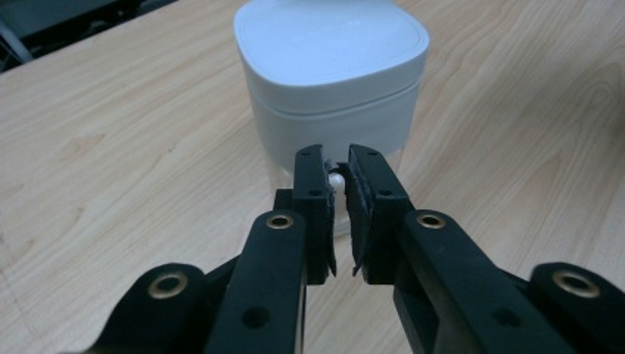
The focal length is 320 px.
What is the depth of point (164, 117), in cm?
28.5
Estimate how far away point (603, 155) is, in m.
0.234
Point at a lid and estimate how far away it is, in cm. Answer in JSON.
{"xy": [332, 53], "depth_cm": 12.8}
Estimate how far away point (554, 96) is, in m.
0.277
